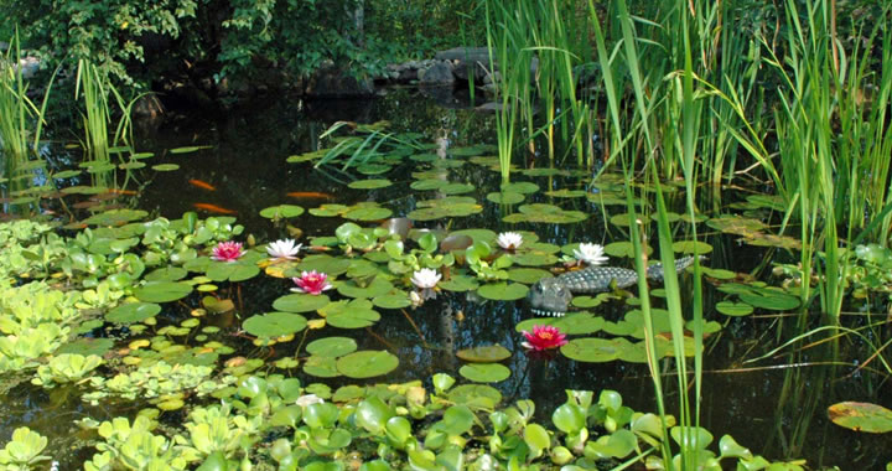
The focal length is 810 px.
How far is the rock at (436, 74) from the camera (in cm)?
899.2
